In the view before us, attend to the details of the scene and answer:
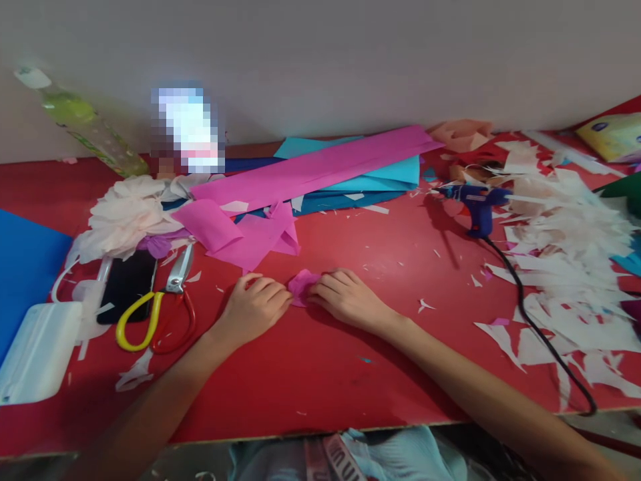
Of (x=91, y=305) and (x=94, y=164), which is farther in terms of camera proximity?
(x=94, y=164)

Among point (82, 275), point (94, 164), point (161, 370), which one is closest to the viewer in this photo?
point (161, 370)

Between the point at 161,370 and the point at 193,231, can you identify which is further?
the point at 193,231

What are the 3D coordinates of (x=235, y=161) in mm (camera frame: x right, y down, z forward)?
(-172, -211, 400)

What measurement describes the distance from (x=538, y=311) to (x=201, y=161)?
0.65m

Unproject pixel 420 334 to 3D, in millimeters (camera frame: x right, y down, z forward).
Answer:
(121, 155, 287)

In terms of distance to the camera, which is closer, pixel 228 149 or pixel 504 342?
pixel 504 342

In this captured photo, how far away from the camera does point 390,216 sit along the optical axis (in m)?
0.43

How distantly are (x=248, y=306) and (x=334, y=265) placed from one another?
161 millimetres

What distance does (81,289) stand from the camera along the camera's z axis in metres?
0.26

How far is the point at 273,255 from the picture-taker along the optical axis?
0.35 m

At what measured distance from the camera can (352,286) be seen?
29.8 cm

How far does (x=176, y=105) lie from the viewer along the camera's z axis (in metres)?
0.35

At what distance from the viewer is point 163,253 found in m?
0.31

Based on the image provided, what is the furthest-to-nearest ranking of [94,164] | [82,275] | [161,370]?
1. [94,164]
2. [82,275]
3. [161,370]

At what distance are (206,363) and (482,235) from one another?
48.5cm

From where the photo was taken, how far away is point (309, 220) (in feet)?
1.29

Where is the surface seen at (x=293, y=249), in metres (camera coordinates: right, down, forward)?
(-0.048, 0.021, 0.355)

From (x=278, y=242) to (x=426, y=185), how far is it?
348mm

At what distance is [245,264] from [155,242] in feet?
0.55

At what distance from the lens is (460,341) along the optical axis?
331 millimetres

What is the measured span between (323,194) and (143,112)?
1.208ft

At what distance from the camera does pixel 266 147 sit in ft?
1.42
